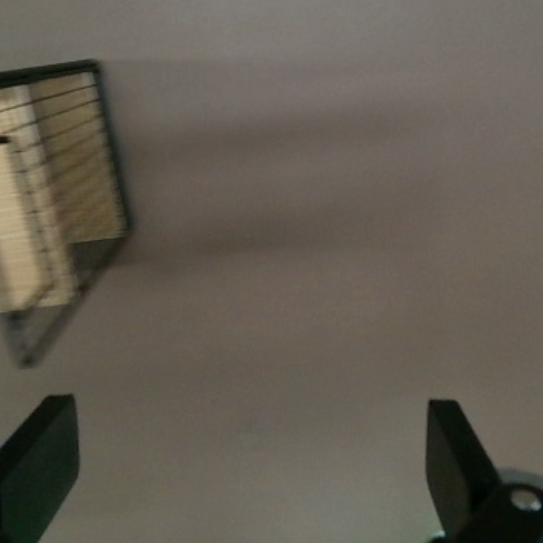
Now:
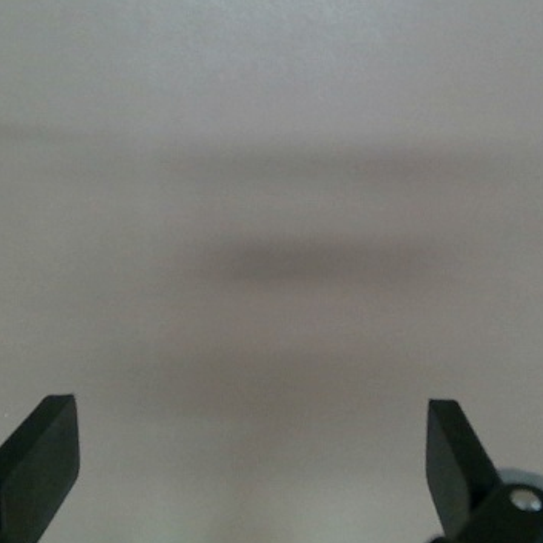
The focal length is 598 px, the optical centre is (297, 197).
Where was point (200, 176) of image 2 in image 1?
[507, 86]
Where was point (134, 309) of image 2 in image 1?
[442, 234]
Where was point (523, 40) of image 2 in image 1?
out of view
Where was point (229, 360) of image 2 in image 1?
[538, 271]
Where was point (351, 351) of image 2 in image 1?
out of view
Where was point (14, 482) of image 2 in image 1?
on the gripper
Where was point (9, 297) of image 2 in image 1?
[316, 240]
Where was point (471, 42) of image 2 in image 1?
out of view
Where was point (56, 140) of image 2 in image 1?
[359, 70]
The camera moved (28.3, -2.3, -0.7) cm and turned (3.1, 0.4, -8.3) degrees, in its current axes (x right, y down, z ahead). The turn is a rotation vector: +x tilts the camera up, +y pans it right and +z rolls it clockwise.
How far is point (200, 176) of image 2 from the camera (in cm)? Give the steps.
In image 1: (507, 86)
Lens distortion: small
With the camera's turn undone = (507, 86) rotated by (-3.1, -0.4, 8.3) degrees = (512, 150)
Disparity in x = 512 − 200 = 312 px
Pixels from centre = 512 − 297 = 215 px
Depth = (focal length × move right − pixels from centre × move ahead) ÷ disparity = (598 × 28.3 − 215 × (-0.7)) ÷ 312 = (16923.4 − (-150.5)) ÷ 312 = 17073.9 ÷ 312 = 54.7 cm
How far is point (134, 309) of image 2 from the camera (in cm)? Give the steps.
In image 1: (442, 234)
Lens distortion: small
With the camera's turn undone = (442, 234) rotated by (-3.1, -0.4, 8.3) degrees = (429, 287)
Disparity in x = 429 − 134 = 295 px
Pixels from centre = 429 − 297 = 132 px
Depth = (focal length × move right − pixels from centre × move ahead) ÷ disparity = (598 × 28.3 − 132 × (-0.7)) ÷ 295 = (16923.4 − (-92.4)) ÷ 295 = 17015.8 ÷ 295 = 57.7 cm
